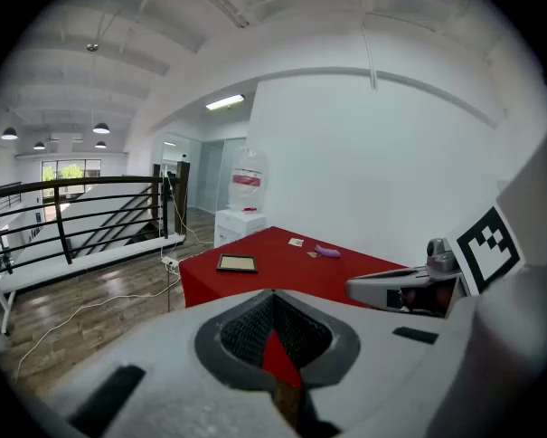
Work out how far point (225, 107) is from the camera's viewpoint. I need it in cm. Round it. 303 centimetres
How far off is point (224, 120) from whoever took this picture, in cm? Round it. 365 centimetres
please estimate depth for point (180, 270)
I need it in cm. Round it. 44 centimetres
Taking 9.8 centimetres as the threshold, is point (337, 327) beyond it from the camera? No
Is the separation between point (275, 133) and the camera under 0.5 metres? No
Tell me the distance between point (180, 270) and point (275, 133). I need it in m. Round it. 1.16 metres
